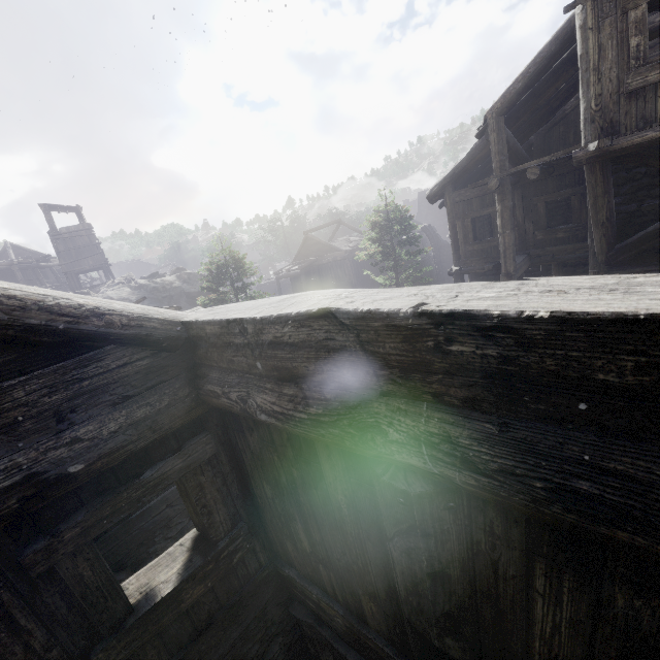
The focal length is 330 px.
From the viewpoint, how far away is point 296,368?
1.72 metres

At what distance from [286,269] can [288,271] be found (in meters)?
0.31

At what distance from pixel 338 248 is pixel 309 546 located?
30180 mm

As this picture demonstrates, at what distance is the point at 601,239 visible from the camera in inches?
311

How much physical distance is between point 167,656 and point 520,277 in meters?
15.8

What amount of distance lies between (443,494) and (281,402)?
926 millimetres

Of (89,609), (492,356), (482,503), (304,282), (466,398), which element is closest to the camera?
(492,356)

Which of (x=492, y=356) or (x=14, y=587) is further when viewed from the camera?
(x=14, y=587)

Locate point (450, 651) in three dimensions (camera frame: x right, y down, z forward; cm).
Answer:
(69, 185, 190)

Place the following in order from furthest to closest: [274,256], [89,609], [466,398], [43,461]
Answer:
[274,256] > [89,609] > [43,461] > [466,398]

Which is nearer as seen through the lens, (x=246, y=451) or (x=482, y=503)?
(x=482, y=503)

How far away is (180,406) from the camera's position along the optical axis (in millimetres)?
2645

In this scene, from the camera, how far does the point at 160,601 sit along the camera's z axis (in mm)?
2768

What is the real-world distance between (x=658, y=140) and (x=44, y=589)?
9.86 meters

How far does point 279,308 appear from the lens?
174cm

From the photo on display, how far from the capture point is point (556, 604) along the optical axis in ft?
4.61

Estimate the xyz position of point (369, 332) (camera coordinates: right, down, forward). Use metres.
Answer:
(0.16, 0.01, 1.31)

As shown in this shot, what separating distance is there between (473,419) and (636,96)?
814cm

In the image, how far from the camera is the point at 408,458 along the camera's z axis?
4.47 feet

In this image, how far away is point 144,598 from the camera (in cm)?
279

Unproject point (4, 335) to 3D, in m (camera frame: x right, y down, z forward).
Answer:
(-1.88, 0.03, 1.91)

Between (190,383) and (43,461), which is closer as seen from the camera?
(43,461)

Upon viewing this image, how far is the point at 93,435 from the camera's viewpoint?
2.20 metres
